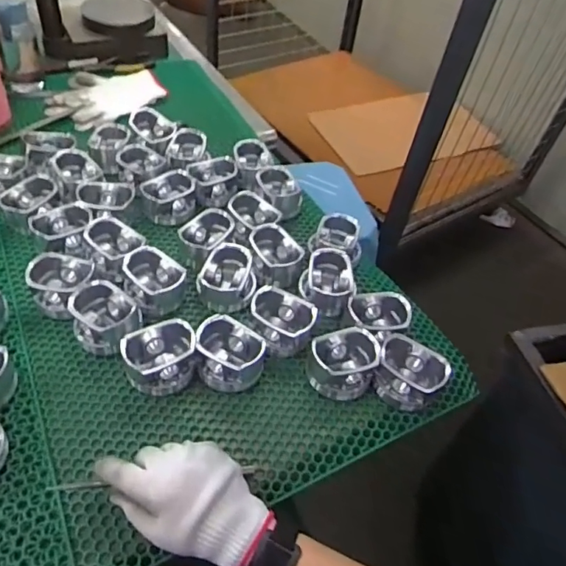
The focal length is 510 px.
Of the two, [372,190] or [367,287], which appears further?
[372,190]

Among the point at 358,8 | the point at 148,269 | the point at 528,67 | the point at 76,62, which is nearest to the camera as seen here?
the point at 148,269

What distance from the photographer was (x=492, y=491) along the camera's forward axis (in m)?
0.783

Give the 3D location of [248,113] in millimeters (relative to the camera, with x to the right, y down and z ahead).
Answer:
(-78, -386, 1150)

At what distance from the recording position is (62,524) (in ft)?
1.486

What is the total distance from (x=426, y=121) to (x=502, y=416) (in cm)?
74.8

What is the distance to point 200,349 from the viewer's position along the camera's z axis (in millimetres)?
544

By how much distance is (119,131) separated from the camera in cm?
81.1

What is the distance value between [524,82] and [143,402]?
46.71 inches

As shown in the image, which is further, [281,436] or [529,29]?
[529,29]

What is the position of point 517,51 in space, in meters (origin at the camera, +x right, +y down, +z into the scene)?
(0.520, -0.514, 1.122)

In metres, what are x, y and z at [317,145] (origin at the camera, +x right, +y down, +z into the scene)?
(0.112, -0.451, 1.660)

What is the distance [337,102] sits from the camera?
6.465 ft

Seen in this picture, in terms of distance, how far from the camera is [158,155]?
0.788m

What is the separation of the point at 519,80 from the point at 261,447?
112.8cm

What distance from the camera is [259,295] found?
62.1 cm

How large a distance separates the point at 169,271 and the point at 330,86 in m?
1.599

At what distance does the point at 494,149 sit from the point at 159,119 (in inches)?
39.54

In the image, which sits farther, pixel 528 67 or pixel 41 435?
pixel 528 67

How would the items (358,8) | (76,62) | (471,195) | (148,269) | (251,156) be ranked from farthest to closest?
(358,8), (471,195), (76,62), (251,156), (148,269)

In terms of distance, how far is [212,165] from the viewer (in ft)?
2.587

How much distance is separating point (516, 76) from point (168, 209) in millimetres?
940

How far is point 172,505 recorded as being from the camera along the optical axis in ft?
1.394
